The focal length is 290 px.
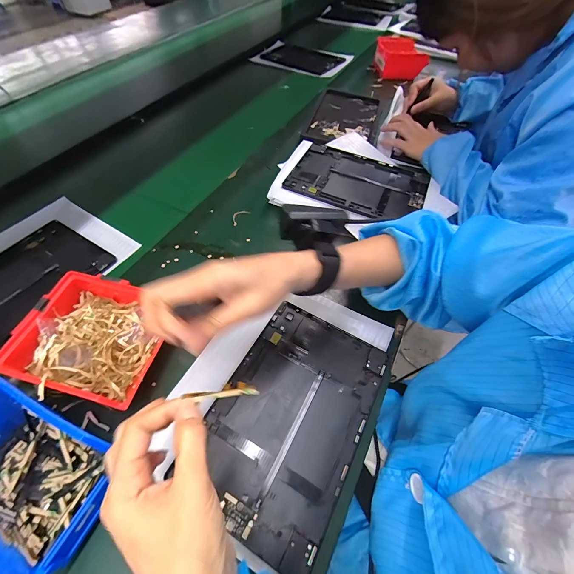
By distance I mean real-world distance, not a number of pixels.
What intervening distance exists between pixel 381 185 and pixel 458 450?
43.7 cm

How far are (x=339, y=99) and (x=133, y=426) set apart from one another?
2.589 feet

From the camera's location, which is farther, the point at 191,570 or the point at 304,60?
the point at 304,60

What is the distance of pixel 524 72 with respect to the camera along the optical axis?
0.486 meters

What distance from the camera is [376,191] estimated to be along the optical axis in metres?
0.502

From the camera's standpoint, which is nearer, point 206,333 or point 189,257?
point 206,333

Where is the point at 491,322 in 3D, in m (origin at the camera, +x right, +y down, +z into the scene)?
(0.161, 0.028, 0.226)

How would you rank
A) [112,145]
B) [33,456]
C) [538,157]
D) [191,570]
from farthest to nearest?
1. [112,145]
2. [538,157]
3. [33,456]
4. [191,570]

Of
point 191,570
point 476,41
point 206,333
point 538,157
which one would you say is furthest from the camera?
point 476,41

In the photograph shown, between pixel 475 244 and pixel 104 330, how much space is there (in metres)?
0.399

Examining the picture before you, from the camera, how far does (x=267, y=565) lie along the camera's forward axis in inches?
9.69

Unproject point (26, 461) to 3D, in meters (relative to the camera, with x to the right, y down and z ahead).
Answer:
(-0.244, 0.164, 0.268)

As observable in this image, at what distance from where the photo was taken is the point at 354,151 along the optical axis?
574mm

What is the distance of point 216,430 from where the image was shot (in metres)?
0.304

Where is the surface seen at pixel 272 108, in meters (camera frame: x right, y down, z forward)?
(-0.049, -0.601, 0.963)

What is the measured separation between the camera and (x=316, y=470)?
289 mm

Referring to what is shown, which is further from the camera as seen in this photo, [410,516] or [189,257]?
[189,257]

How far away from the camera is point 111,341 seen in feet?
1.056

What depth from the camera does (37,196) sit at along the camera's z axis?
0.934m

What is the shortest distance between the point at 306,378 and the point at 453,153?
515 millimetres

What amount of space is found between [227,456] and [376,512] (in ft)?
0.481

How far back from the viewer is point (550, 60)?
1.397 ft

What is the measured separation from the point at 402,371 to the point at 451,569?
40.79 inches
